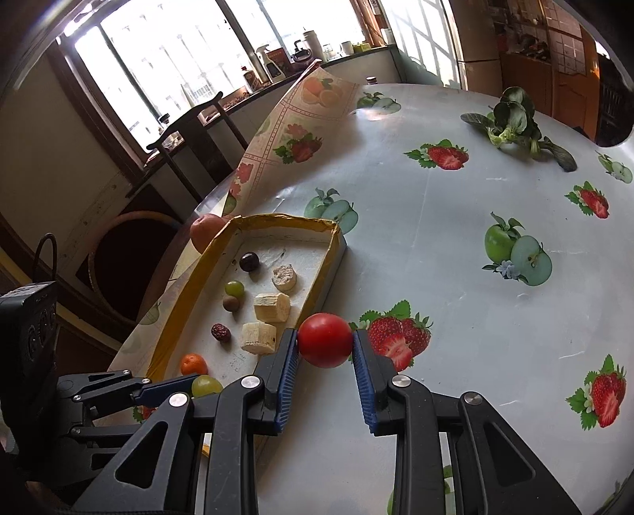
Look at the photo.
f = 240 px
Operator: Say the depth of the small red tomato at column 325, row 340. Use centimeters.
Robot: 11.1 cm.
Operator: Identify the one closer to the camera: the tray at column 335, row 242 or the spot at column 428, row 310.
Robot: The spot at column 428, row 310.
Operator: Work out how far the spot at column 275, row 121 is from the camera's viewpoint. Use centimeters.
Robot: 39.4 cm.
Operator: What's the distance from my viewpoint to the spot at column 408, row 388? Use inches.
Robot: 2.9 in.
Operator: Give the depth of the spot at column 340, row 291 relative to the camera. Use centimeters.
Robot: 27.3 cm.
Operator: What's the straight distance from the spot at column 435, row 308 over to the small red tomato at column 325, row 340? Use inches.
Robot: 6.1 in.
